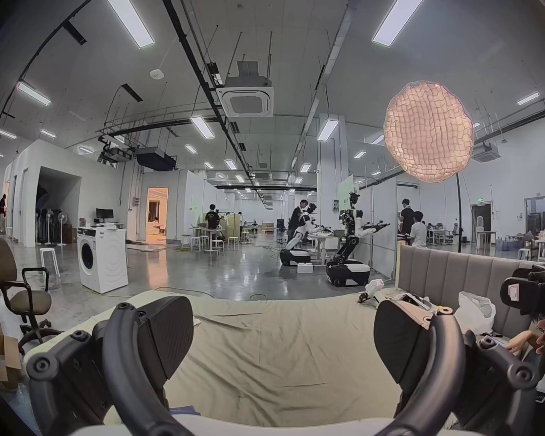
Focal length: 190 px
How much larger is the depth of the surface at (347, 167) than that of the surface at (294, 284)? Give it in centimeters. 344
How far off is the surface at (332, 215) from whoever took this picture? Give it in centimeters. 633
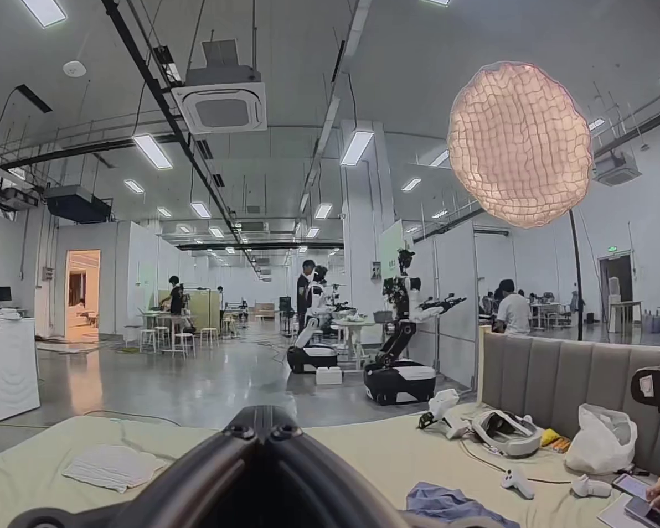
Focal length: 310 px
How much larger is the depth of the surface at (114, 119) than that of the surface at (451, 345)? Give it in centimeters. 185
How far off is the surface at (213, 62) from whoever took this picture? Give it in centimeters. 455
